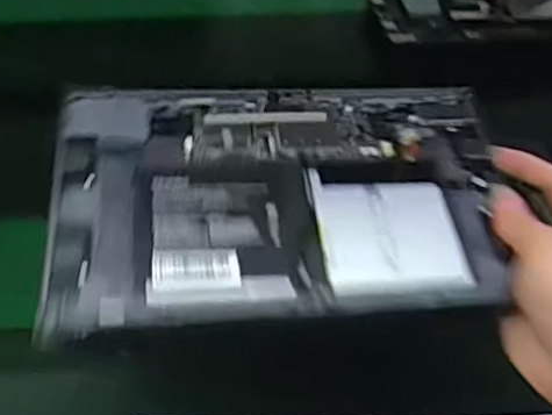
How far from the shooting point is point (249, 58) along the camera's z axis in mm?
1015

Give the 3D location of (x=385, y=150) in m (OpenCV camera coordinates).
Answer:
(0.066, -0.034, 0.426)

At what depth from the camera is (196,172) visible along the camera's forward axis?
402mm

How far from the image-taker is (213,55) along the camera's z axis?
1.034 meters

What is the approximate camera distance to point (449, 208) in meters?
0.396

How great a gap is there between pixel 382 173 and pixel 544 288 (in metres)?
0.116

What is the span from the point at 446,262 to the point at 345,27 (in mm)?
622

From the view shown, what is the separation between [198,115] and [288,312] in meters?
0.150

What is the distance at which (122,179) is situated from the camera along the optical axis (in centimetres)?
39.6

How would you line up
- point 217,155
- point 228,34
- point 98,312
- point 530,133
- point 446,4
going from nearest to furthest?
1. point 98,312
2. point 217,155
3. point 530,133
4. point 446,4
5. point 228,34

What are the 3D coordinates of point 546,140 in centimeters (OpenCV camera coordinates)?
(23.9, -5.9, 62.6)

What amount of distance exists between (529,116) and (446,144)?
271 millimetres

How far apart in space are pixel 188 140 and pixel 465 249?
0.557 ft

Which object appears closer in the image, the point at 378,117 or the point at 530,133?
the point at 378,117

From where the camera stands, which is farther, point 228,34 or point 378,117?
point 228,34

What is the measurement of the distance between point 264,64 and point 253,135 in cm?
60.0

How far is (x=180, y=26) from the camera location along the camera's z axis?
103.0cm

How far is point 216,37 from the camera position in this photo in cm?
102.6

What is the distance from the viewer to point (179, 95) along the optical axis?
0.442 m

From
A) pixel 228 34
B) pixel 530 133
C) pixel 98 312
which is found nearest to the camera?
pixel 98 312

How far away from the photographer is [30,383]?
460mm

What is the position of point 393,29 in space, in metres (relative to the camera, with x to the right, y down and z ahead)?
(0.133, -0.200, 0.809)

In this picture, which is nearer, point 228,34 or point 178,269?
point 178,269
